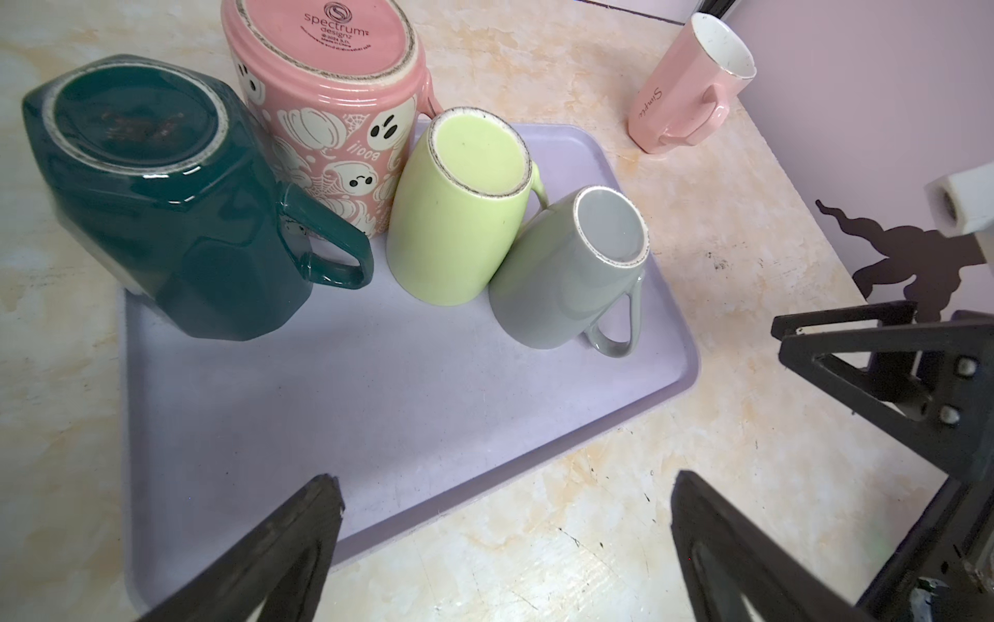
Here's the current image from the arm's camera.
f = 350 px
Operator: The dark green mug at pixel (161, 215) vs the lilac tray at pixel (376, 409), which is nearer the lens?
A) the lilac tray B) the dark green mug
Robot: B
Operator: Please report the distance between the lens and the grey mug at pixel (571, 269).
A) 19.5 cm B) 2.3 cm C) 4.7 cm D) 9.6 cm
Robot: A
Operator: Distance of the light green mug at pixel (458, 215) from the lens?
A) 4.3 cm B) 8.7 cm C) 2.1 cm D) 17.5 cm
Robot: D
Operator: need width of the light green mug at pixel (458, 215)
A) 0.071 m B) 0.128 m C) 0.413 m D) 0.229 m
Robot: A
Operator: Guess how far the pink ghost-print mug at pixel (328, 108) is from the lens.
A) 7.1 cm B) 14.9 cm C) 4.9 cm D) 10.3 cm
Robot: B
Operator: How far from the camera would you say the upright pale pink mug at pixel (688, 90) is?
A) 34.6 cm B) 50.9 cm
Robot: A
